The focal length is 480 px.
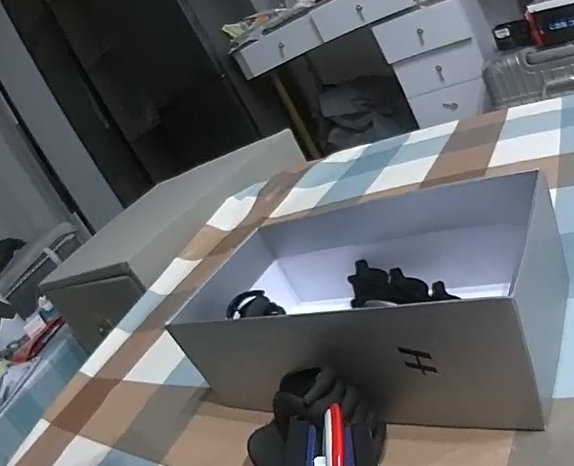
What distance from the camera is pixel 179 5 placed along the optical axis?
193.0 cm

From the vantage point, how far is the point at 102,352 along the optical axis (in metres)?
0.448

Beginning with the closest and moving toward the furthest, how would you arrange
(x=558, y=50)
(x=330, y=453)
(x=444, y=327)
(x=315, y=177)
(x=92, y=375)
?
(x=330, y=453), (x=444, y=327), (x=92, y=375), (x=315, y=177), (x=558, y=50)

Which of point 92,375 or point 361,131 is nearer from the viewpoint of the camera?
point 92,375

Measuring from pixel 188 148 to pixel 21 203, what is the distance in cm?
168.4

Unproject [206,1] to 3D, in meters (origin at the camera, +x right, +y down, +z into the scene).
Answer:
(-0.389, -1.086, 2.037)

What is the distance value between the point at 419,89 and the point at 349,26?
0.356 m

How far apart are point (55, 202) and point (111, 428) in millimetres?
3367

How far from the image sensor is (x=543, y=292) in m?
0.159

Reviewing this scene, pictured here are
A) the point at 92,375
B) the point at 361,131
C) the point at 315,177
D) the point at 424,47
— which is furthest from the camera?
the point at 361,131

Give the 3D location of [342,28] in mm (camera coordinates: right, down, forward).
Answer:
(189, -778, 1687)

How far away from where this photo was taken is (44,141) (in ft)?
9.860

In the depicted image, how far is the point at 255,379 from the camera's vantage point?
23.0cm

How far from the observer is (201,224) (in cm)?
61.6

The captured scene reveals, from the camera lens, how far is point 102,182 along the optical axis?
2996mm

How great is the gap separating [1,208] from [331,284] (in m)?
3.565

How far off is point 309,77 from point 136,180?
1238mm

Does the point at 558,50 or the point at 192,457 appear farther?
the point at 558,50

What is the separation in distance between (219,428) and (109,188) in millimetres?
2995

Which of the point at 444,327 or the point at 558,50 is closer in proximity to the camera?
the point at 444,327

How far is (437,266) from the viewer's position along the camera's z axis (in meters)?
0.254

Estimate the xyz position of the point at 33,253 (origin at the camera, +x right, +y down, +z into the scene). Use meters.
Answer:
(-1.081, 0.047, 1.843)

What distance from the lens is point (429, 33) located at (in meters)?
1.565
